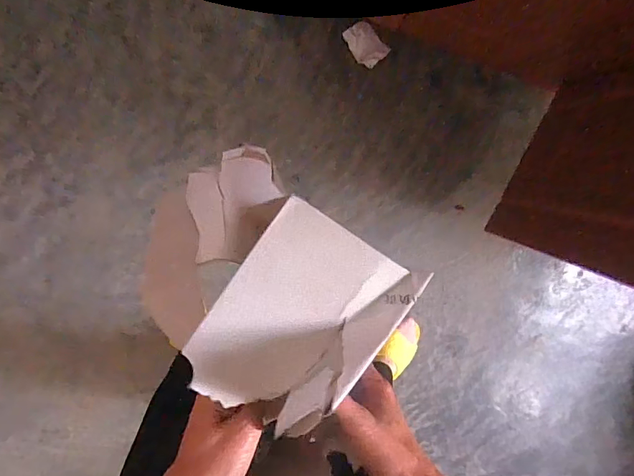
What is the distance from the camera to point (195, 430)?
0.303 meters

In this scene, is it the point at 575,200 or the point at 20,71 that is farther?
the point at 20,71

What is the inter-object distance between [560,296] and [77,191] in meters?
1.110

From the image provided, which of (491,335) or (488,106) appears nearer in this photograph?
(488,106)

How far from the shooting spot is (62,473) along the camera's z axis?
100.3cm

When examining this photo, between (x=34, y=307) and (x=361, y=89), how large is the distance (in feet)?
2.861

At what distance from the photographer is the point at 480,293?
1001 millimetres

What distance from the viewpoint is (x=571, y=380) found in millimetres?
1042

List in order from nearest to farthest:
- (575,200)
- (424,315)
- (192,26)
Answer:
(575,200), (192,26), (424,315)

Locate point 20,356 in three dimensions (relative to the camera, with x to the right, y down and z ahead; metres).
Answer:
(-0.688, 0.275, 0.994)

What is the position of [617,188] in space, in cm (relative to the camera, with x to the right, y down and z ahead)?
(41.4, -6.9, 59.0)

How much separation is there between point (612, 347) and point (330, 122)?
0.858 meters

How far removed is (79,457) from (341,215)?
2.749 feet

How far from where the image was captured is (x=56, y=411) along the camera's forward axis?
3.291ft

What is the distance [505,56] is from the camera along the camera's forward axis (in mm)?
891

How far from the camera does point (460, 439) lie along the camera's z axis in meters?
1.046

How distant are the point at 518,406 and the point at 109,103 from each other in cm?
116.9

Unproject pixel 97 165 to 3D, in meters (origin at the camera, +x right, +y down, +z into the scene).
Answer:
(-0.463, -0.154, 0.904)

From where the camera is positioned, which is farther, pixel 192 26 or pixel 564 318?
pixel 564 318

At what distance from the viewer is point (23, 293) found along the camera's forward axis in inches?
37.79

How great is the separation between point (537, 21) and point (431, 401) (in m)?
0.868

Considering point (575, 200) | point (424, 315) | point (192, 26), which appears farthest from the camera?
point (424, 315)

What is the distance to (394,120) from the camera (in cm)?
92.5
